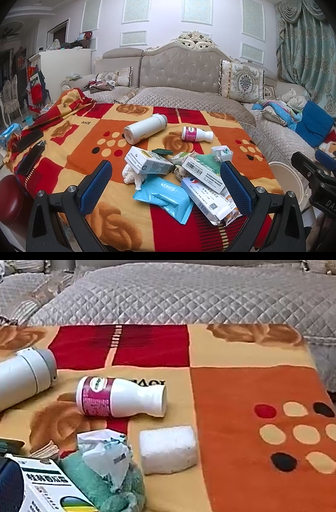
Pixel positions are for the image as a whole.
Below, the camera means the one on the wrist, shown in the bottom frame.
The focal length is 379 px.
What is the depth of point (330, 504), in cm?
31.9
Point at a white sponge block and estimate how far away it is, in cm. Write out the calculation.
Location: (169, 451)
Edges: (165, 427), (171, 474)
Apparent size = √((171 − 165)² + (474 − 427)²) = 47 px
True size ≈ 4.9 cm
Distance from the camera = focal length × true size / apparent size = 379 × 4.9 / 47 = 39.5 cm
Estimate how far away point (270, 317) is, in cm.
120.9
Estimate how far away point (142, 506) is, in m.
0.321
